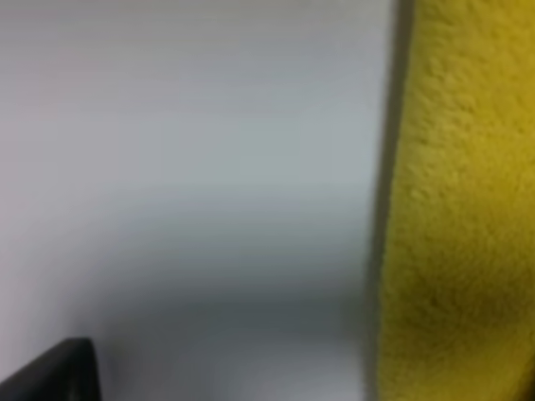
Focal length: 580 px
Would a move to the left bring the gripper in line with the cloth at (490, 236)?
No.
